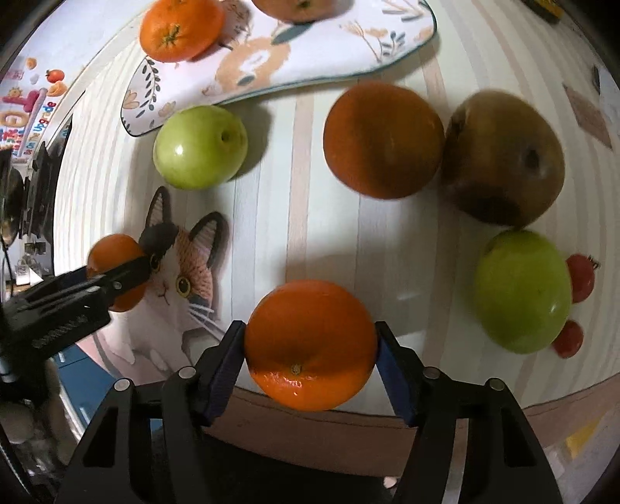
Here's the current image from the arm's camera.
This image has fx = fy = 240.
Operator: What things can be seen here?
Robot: There are orange, green and brown round fruits, two small red round items, a white patterned tray or board, a striped surface with a cat picture, and black gripper parts.
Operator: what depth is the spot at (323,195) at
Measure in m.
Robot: 0.133 m
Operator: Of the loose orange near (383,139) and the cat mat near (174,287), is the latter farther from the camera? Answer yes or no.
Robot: yes
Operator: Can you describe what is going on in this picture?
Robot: A black gripper holds an orange fruit above a pale striped surface with a cat picture on it. Other round fruits, some green, some orange and some brown, lie around it, and a white patterned tray or board is at the top. Another black gripper reaches in from the left beside a small orange fruit.
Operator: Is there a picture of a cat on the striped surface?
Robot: Yes, a cat with pointed ears is pictured on it.
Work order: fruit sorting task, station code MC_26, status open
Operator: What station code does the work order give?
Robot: MC_26
